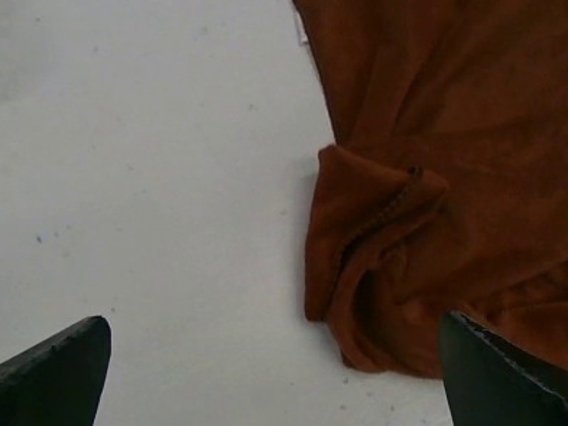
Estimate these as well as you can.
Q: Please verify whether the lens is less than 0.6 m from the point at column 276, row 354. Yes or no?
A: Yes
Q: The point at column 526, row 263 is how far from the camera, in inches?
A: The depth is 14.1 in.
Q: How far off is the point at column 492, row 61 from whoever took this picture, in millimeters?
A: Depth: 411 mm.
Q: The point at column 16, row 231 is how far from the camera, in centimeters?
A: 34.5 cm or so.
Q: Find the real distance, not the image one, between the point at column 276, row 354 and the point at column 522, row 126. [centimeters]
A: Roughly 23.5 cm.
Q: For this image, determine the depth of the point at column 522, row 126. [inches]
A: Around 15.6 in.
